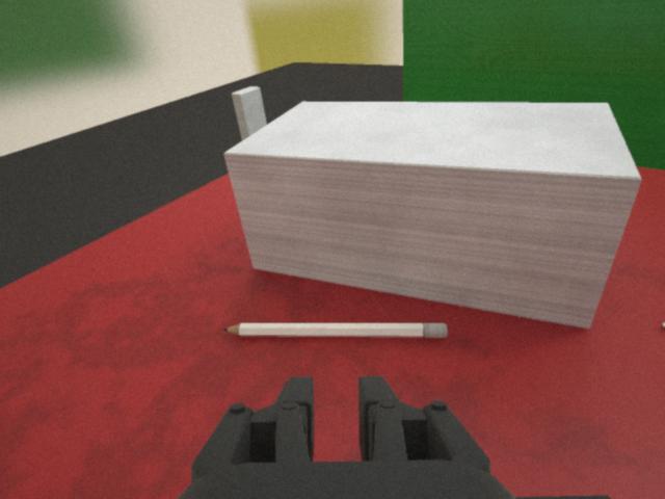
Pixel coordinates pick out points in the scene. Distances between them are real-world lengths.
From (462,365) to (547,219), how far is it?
0.084 meters

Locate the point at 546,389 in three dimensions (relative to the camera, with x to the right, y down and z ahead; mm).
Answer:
(102, 67, 195)

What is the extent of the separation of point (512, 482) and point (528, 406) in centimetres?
3.8

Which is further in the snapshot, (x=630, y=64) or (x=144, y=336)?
(x=630, y=64)

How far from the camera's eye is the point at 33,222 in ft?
7.582

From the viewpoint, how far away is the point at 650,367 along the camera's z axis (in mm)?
199

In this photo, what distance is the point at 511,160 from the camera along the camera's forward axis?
200mm

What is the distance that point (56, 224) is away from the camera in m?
2.271

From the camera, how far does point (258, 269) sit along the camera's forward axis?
300mm

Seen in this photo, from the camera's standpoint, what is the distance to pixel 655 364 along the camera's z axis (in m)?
0.201

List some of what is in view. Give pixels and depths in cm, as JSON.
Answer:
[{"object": "pencil", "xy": [340, 330], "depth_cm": 23.2}, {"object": "box", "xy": [442, 201], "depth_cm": 21.3}]

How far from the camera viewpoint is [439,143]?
0.746ft

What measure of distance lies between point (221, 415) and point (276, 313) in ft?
0.240

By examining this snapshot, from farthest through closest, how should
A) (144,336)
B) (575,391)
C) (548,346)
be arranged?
1. (144,336)
2. (548,346)
3. (575,391)

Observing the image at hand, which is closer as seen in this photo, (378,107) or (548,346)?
(548,346)

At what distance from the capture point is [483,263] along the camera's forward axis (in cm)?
22.4

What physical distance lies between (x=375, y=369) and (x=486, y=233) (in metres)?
0.092

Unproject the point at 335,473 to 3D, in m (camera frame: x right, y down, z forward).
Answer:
(0.000, 0.038, 0.070)
